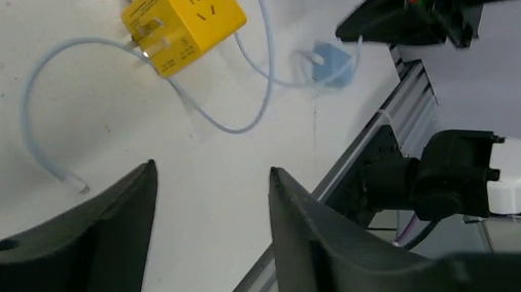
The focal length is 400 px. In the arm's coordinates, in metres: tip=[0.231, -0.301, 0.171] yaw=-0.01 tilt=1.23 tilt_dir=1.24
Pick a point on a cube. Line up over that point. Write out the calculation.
Cube: at (183, 15)
Going straight down, the gripper lands at: (56, 191)
Offset right in the picture: about 0.049 m
Offset up in the picture: about 0.119 m
Picture right, in the arm's axes = (cos(yaw), sin(yaw)) = (cos(-0.01), sin(-0.01)) = (1.000, -0.010)
Picture up, in the arm's axes = (-sin(yaw), cos(yaw)) = (0.010, 1.000)
Move = offset right * picture right + offset up * picture up = 0.049 * (1.000, -0.010) + 0.119 * (0.010, 1.000) = (0.050, 0.119) m
New position = tip + move = (0.231, -0.301) + (0.050, 0.119) = (0.281, -0.182) m
Length of the move = sqrt(0.050^2 + 0.119^2) = 0.129 m
Lined up before the move (within 0.02 m)? 0.129 >= 0.02, so no
